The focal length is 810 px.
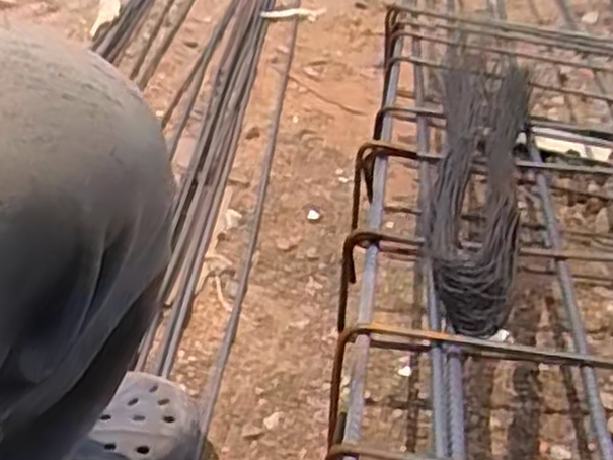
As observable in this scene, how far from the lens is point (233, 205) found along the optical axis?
1031 millimetres

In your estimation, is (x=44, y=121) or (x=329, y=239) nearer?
(x=44, y=121)

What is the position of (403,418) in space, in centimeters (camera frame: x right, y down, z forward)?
(9.1, 17.7, 76.0)

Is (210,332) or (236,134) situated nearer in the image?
(210,332)

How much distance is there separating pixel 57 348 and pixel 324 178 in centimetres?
75.5

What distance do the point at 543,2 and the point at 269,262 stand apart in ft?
4.077

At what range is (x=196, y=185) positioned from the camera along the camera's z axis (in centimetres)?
107.7

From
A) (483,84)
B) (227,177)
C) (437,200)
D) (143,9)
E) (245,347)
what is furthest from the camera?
(143,9)

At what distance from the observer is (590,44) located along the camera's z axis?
1.053 m

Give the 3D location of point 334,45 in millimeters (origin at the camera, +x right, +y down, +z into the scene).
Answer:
(54, -354, 1553)

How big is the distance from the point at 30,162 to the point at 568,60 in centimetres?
87.2

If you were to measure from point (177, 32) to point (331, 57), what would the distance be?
0.293 m

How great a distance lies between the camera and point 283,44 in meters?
1.515

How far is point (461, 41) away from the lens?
1014mm

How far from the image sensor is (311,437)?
28.61 inches

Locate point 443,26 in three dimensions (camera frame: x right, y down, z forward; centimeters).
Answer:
(17.3, -25.6, 101.9)

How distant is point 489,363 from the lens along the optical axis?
2.660ft

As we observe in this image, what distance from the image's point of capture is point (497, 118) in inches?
31.89

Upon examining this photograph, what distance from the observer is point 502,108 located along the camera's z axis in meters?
0.828

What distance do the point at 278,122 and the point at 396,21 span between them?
0.805ft

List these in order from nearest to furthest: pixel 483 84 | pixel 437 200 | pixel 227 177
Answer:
pixel 437 200 < pixel 483 84 < pixel 227 177

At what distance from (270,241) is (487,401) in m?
0.333

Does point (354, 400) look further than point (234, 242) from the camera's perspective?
No
